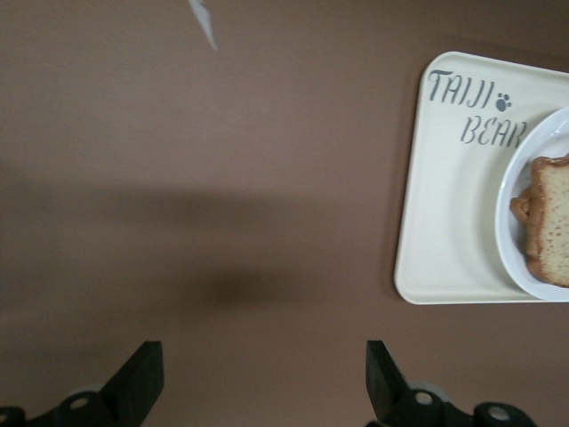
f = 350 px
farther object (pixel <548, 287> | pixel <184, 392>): Pixel <548, 287>.
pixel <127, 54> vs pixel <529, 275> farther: Pixel <529, 275>.
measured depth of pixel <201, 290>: 0.330 metres.
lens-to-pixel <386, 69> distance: 0.336 metres.
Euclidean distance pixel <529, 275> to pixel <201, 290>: 0.388 metres.
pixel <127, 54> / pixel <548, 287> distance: 0.528 metres.
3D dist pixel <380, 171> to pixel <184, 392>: 0.298 metres.
